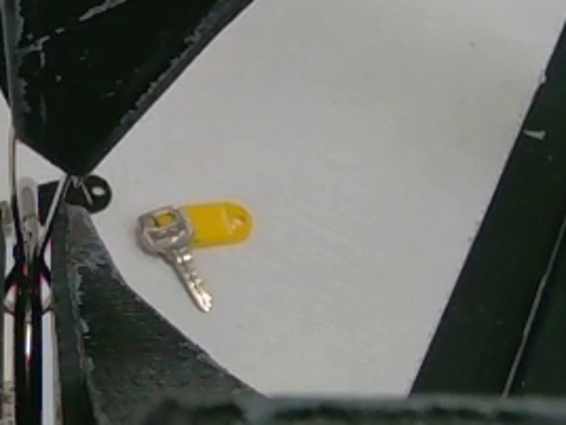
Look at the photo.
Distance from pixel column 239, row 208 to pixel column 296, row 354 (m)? About 0.076 m
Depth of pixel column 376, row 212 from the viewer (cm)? About 47.1 cm
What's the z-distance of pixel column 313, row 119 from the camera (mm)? About 498 mm
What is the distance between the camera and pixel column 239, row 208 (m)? About 0.448 m
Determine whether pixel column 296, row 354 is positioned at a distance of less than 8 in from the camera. No
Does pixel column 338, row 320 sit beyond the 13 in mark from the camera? Yes
